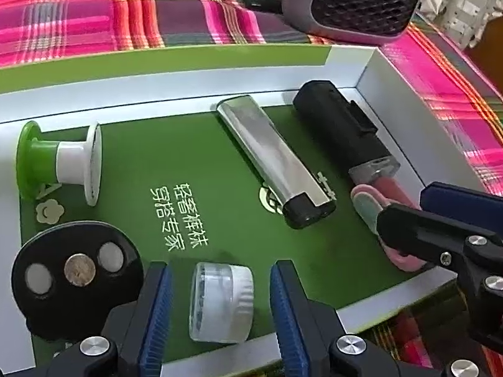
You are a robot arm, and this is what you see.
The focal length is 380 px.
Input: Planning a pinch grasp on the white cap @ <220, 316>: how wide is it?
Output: 0.019 metres
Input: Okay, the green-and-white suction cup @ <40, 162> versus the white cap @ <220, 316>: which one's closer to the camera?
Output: The white cap
